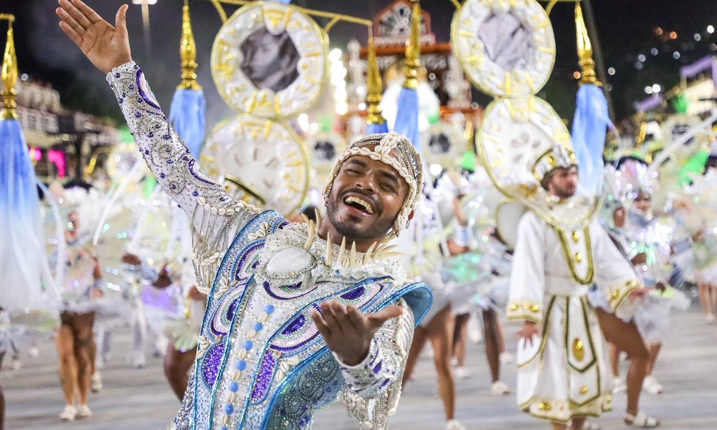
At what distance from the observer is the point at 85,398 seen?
4.91 meters

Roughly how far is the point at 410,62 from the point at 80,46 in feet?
9.75

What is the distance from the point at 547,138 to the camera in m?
4.41

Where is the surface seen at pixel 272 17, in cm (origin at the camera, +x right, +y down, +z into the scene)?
(-52, -119, 430)

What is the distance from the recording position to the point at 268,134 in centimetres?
424

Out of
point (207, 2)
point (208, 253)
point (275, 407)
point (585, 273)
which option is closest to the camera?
point (275, 407)

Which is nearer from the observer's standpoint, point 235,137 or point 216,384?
point 216,384

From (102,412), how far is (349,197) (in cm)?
414

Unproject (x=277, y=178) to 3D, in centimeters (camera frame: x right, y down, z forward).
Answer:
(-47, -21, 420)

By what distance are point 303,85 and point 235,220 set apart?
2.77 meters

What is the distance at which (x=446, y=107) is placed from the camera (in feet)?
78.9

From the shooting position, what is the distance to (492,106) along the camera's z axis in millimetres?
4406

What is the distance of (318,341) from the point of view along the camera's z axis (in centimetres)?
143

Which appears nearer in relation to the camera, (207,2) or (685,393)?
(685,393)

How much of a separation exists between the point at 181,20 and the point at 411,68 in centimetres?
233

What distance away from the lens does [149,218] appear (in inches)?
193

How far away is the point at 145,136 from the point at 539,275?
8.83 feet

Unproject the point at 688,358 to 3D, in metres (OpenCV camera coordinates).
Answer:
(2.96, 1.28, 6.44)

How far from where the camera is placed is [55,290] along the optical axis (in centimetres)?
424

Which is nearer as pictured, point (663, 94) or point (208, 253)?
point (208, 253)

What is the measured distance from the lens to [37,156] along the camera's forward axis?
7.78 m

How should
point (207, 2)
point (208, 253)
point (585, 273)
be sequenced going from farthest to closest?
1. point (207, 2)
2. point (585, 273)
3. point (208, 253)

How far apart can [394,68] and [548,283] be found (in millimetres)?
20134
